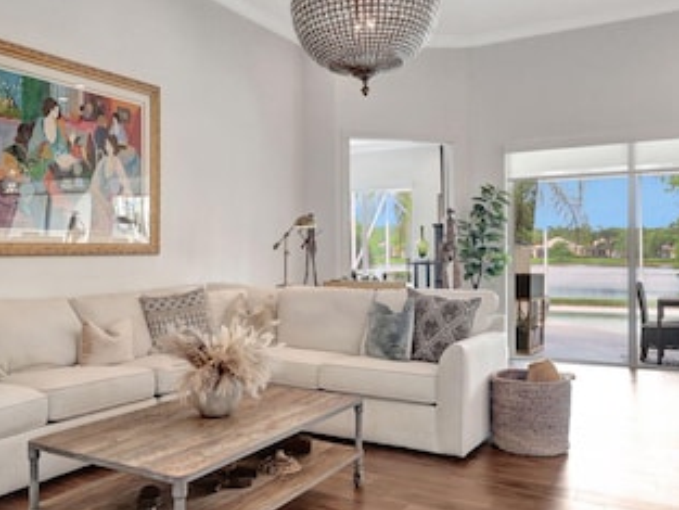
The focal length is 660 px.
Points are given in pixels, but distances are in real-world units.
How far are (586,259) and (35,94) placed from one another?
17.6ft

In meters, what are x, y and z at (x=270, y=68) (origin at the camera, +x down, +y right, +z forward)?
(-1.79, -0.68, 6.32)

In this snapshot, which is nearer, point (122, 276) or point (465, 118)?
point (122, 276)

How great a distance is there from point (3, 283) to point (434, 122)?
4665 millimetres

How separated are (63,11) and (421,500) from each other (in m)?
3.66

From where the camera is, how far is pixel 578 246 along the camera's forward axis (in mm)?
6952

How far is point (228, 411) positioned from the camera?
9.09 feet

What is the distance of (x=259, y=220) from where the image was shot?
6.17 meters

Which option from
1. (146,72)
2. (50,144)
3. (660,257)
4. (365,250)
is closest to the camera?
(50,144)

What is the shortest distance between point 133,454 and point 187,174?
3.40 metres

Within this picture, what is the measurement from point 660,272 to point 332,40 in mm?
5044

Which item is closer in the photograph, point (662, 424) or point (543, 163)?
point (662, 424)

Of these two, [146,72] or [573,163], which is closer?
[146,72]

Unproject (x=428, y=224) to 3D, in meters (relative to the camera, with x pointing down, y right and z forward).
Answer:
(-0.38, 1.08, 8.36)

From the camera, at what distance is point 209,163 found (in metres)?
5.55

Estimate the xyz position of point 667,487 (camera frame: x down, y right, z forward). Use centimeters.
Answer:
(110, 155, 329)

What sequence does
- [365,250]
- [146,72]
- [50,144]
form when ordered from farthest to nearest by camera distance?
1. [365,250]
2. [146,72]
3. [50,144]

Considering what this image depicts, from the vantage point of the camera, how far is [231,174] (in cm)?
579

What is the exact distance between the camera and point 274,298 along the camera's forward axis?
16.2ft

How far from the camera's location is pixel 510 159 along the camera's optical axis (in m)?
7.13

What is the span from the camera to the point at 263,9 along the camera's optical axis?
19.7 feet

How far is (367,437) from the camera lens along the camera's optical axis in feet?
12.7

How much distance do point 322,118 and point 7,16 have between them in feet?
11.1
